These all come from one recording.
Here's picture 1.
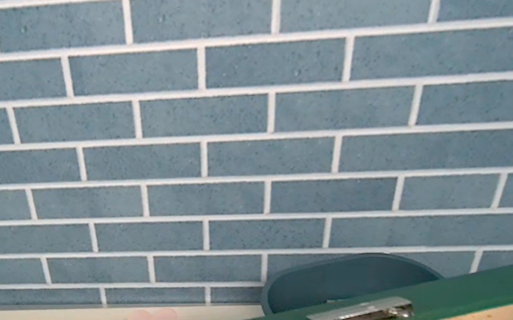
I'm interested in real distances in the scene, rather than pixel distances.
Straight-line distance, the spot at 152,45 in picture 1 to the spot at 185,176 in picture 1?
12.1 cm
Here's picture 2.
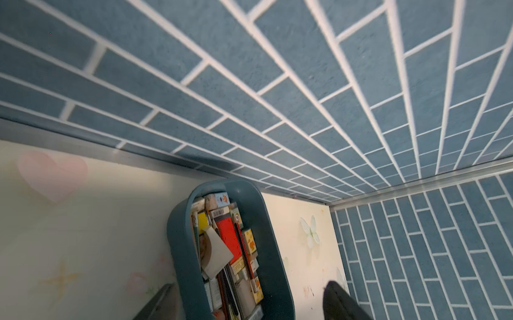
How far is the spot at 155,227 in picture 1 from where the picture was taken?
44.6 cm
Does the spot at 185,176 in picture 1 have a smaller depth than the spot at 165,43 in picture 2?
no
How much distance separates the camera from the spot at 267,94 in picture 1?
40.7 cm
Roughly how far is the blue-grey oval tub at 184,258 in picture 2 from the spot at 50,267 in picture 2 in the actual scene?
12.0 cm
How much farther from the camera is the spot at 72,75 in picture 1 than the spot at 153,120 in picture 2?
15.2 cm
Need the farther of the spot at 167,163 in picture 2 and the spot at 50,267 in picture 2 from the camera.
the spot at 167,163 in picture 2
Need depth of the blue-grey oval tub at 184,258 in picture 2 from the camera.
23.9 cm
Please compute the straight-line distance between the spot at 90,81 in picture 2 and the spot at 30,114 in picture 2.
8.1 cm
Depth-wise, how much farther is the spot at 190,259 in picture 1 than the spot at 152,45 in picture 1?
9.0 cm
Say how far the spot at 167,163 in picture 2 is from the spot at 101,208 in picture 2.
10.4 cm
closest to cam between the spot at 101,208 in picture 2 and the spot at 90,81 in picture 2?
the spot at 90,81 in picture 2
